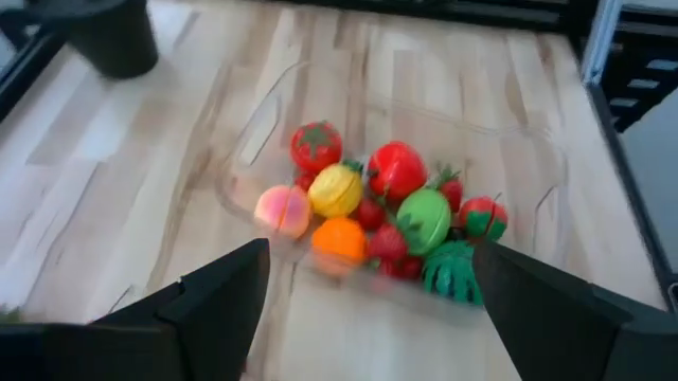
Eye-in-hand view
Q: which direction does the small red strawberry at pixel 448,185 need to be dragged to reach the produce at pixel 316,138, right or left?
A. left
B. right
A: A
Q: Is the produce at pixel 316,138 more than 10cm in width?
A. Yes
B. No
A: B
